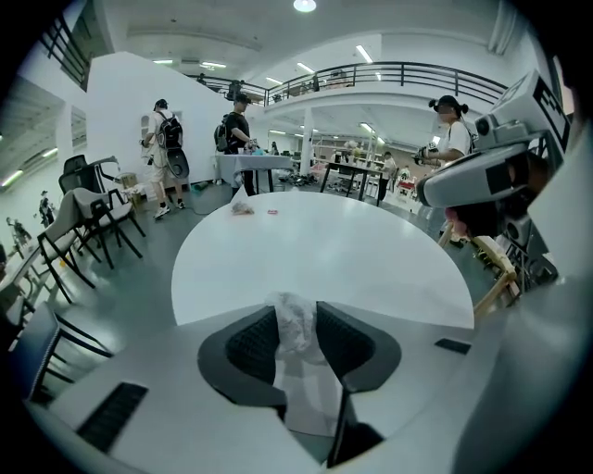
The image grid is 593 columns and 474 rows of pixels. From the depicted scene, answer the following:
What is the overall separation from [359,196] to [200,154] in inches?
155.38

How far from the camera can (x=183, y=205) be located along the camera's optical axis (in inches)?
79.46

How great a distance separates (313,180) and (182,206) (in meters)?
3.69

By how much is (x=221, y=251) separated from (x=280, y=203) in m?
0.22

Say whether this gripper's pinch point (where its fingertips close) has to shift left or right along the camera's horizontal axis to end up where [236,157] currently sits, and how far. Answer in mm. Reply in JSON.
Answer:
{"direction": "left", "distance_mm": 629}

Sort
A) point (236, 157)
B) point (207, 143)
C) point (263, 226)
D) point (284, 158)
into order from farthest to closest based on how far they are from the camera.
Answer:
point (207, 143), point (284, 158), point (236, 157), point (263, 226)

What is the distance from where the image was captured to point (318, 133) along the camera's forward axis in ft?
18.24

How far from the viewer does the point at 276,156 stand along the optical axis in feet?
5.35

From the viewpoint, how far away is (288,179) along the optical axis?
4098 mm

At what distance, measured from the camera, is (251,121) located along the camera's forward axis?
4958mm

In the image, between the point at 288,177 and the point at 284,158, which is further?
the point at 288,177

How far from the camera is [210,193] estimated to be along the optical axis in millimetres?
2741

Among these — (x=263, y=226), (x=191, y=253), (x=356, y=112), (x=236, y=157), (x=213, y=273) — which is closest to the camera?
(x=213, y=273)

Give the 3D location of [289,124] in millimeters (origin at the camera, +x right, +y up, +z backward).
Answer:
(-297, 5044, -5520)

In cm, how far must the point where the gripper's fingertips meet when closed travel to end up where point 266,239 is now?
12.9

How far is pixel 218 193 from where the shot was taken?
8.865 feet

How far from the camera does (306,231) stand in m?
0.25

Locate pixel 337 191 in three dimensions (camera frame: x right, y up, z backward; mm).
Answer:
(1167, 1182, -3743)

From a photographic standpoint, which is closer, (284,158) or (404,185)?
(284,158)

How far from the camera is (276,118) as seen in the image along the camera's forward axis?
17.623ft

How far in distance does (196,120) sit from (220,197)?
2362mm

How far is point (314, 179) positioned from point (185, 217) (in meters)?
3.91

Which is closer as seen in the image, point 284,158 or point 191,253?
point 191,253

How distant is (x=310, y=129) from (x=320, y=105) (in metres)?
0.85

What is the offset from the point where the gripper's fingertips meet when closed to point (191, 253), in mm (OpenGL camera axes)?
(-155, 25, -59)

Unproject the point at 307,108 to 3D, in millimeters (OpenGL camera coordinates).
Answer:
(374, 4184, -3769)
